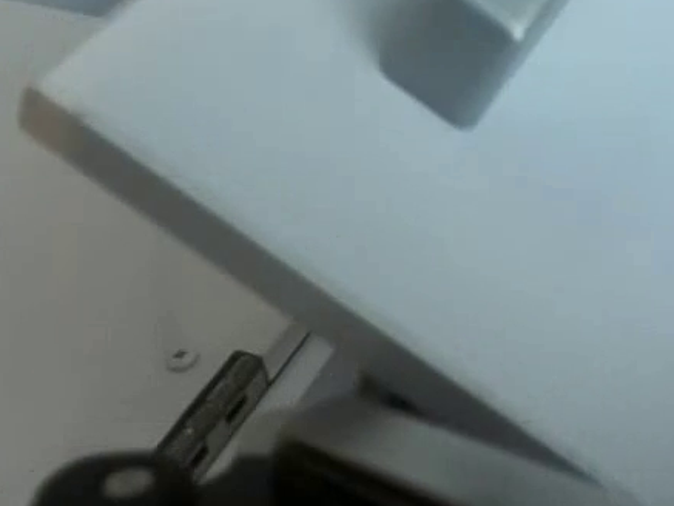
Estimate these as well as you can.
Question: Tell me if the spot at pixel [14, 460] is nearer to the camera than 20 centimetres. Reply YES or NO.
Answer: NO.

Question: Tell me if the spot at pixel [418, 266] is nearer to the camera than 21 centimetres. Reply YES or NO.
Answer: YES.

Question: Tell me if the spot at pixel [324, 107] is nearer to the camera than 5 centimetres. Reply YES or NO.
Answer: NO.

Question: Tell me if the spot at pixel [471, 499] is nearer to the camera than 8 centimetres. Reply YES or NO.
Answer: NO.

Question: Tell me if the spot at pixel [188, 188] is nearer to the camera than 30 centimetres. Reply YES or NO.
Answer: YES.

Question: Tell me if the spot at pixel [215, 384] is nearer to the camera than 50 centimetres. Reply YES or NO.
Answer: YES.

